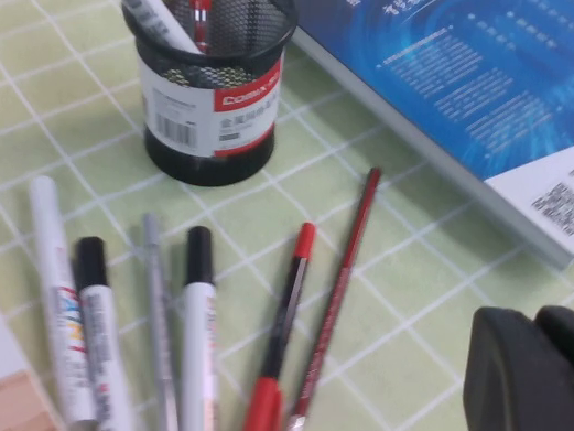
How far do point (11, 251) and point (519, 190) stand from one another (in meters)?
0.282

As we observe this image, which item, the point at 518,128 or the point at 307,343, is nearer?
the point at 307,343

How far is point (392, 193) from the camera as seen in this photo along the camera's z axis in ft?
1.354

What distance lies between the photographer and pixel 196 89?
0.341 metres

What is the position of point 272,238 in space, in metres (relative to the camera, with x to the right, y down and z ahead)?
(-0.008, 0.013, 0.384)

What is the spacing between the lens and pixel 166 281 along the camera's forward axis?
0.360m

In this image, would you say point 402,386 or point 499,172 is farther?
point 499,172

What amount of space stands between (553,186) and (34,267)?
0.289 meters

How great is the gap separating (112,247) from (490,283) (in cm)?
21.3

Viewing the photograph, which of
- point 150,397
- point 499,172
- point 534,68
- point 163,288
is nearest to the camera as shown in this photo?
point 150,397

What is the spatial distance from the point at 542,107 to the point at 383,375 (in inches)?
7.79

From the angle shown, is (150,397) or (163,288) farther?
(163,288)

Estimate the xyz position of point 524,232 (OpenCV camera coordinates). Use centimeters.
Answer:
(13.1, 0.9, 37.3)

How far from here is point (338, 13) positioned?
0.455 metres

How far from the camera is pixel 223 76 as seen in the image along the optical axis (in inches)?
13.20

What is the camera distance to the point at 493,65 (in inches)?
17.18

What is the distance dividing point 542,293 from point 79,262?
25.3cm

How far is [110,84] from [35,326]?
0.596ft

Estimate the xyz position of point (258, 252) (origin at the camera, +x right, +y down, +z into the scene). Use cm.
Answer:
(-1.6, 2.1, 37.7)

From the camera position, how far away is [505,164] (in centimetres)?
38.7

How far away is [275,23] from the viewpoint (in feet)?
1.209

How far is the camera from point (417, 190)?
416mm

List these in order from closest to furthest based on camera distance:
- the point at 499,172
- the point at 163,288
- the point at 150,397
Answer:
the point at 150,397 → the point at 163,288 → the point at 499,172
